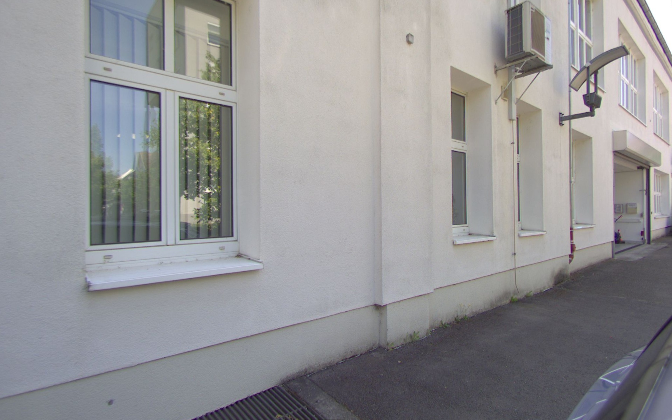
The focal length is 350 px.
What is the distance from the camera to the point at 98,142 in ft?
9.45

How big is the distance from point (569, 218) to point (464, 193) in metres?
5.14

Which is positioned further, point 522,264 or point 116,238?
point 522,264

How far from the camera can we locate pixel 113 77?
2523 mm

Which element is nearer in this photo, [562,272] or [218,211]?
[218,211]

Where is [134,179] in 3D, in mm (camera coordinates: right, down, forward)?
(-1696, -225, 2993)

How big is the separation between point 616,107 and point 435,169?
10.1 m

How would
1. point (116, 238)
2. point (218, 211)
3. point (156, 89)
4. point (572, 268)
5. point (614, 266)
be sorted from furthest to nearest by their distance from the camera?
1. point (614, 266)
2. point (572, 268)
3. point (218, 211)
4. point (116, 238)
5. point (156, 89)

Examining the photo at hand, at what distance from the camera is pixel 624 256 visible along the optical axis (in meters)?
10.5

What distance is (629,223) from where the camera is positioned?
15.1 m

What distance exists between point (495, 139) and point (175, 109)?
15.1 ft

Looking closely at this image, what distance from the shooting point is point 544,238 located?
653cm

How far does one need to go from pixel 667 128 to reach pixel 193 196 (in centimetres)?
2474

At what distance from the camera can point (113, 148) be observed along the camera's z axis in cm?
292

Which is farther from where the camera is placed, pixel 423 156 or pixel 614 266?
pixel 614 266

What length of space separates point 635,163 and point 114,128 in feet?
59.4

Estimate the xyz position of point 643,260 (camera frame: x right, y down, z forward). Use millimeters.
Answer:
(8613, 1458, 9605)

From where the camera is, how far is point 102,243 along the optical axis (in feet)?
8.57

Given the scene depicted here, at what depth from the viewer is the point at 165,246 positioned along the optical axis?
2.72 meters

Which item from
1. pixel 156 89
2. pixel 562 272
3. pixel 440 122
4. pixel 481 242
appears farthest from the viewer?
pixel 562 272

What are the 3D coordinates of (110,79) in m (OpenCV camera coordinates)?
(-1.60, -0.88, 2.51)

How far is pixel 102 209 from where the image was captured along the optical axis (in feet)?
9.45

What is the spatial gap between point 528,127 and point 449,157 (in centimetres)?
274
